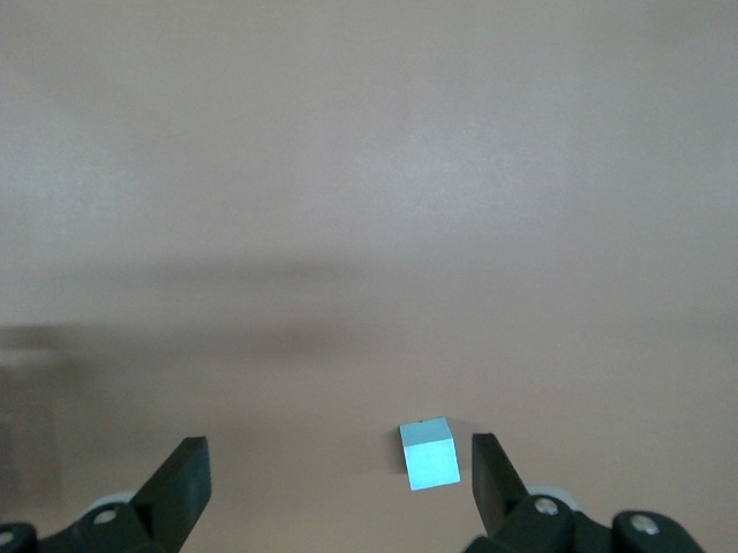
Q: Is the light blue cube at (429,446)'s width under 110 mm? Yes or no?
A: Yes
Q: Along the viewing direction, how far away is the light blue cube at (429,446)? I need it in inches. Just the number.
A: 21.3
